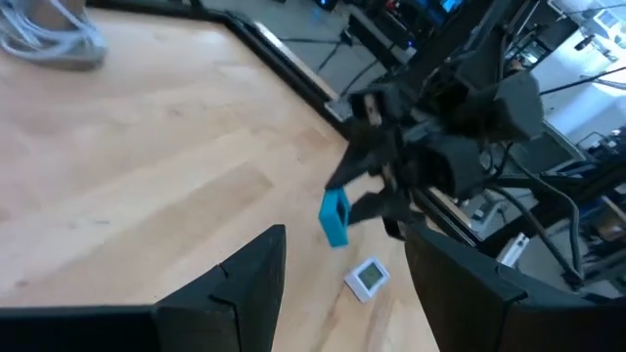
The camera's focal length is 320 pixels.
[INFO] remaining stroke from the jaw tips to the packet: 0.140 meters
